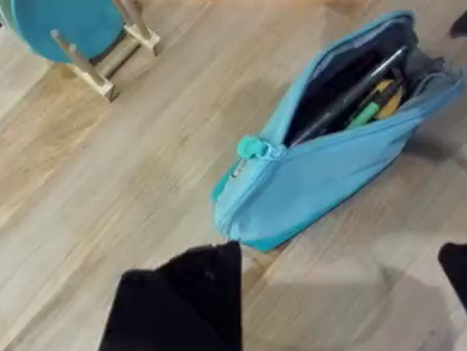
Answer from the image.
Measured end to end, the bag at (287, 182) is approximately 22.7 centimetres.
